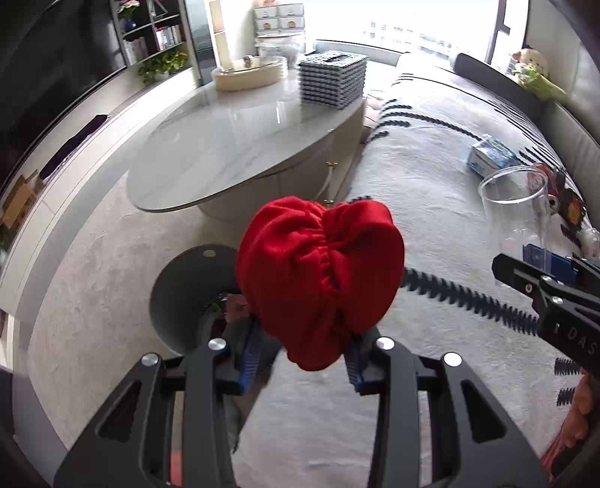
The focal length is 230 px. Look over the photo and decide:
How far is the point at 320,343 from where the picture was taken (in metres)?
0.081

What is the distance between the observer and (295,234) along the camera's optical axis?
0.083 metres

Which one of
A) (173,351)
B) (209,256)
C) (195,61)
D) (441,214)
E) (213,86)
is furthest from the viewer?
(195,61)

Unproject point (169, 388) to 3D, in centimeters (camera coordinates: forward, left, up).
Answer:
(6.0, 4.7, -5.2)

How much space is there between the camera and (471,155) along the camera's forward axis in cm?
28.5

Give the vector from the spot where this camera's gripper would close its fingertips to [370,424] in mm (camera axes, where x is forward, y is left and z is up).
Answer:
(11, -58, -116)

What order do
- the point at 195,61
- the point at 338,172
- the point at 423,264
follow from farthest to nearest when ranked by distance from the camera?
the point at 195,61 → the point at 338,172 → the point at 423,264

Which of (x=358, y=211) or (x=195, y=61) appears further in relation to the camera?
(x=195, y=61)

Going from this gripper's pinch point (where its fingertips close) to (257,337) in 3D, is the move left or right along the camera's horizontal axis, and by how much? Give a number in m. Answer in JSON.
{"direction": "left", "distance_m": 0.018}

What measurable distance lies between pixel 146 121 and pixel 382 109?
1919mm

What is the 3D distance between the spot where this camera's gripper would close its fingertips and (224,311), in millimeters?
483

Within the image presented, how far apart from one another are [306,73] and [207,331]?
0.670 metres

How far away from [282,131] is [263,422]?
44.8 centimetres

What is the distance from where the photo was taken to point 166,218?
0.824 meters

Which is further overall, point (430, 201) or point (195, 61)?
point (195, 61)

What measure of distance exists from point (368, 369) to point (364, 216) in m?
0.054

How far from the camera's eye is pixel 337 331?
8.2 centimetres

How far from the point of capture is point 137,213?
2.808 feet

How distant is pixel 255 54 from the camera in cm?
219.0

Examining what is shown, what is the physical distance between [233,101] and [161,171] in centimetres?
29.0

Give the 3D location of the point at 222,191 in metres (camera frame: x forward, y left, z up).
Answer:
(0.329, 0.120, 0.079)

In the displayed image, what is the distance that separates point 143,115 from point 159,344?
5.949 ft

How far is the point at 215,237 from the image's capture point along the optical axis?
734mm

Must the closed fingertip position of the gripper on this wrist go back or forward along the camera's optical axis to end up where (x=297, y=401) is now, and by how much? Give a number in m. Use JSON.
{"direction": "forward", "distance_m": 0.033}

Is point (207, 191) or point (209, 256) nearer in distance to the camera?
point (207, 191)

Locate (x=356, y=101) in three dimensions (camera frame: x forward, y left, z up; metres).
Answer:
(0.482, -0.136, 0.354)

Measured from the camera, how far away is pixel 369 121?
96.6 cm
